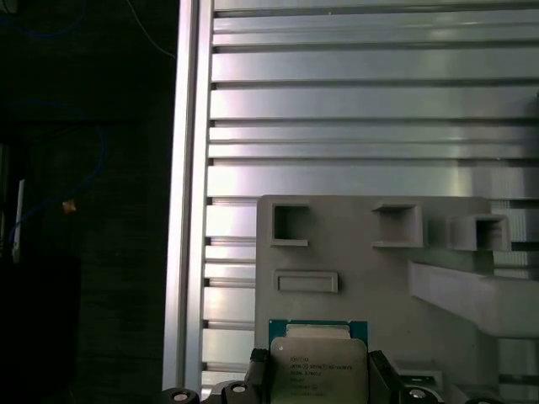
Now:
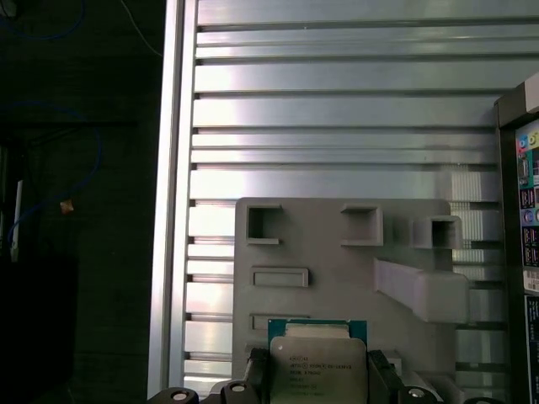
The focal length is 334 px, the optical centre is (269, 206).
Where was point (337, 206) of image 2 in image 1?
[369, 204]
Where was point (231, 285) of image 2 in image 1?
[252, 290]
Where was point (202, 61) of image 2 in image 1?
[219, 49]
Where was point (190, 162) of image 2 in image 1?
[207, 157]
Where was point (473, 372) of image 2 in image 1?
[517, 385]
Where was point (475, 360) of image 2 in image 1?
[518, 372]
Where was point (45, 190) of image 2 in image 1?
[47, 190]
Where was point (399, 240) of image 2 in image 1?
[435, 241]
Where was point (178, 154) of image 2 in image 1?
[194, 148]
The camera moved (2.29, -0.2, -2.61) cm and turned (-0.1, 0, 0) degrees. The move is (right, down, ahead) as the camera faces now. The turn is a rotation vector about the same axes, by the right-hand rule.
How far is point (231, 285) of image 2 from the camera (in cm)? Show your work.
Same point in image 1: (252, 290)
Lens distortion: small
Without the rotation = (252, 290) rotated by (0.1, 0, 0) degrees = (252, 289)
Parallax in x = 252 - 231 = 21 px
Pixels from centre = 252 - 269 = -17 px
Depth = (focal length * move right - pixels from centre * move ahead) / parallax = (334 * 2.29 - (-17) * (-2.61)) / 21 = (764.86 - 44.37) / 21 = 720.49 / 21 = 34.3 cm
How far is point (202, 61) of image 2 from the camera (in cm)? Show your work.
Same point in image 1: (219, 49)
Lens distortion: small
Without the rotation = (219, 49) rotated by (0.1, 0, 0) degrees = (219, 48)
Parallax in x = 219 - 202 = 17 px
Pixels from centre = 219 - 269 = -50 px
Depth = (focal length * move right - pixels from centre * move ahead) / parallax = (334 * 2.29 - (-50) * (-2.61)) / 17 = (764.86 - 130.5) / 17 = 634.36 / 17 = 37.3 cm
